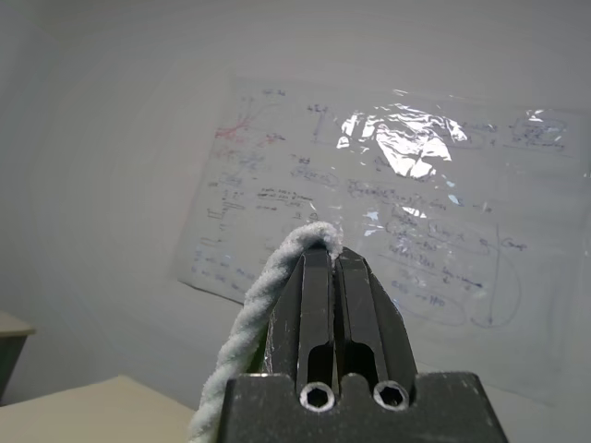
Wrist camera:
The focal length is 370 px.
the spot at pixel (28, 235) depth estimate: 1.62 meters.
camera depth of the spot at pixel (447, 354): 1.11 meters.
the spot at pixel (33, 341) distance from lens: 1.50 meters.
the spot at pixel (79, 189) depth: 1.61 meters.
measured depth of the spot at pixel (143, 127): 1.60 meters.
the spot at pixel (373, 289) camera range: 0.10 meters.
the spot at pixel (55, 233) distance from lens: 1.59 meters.
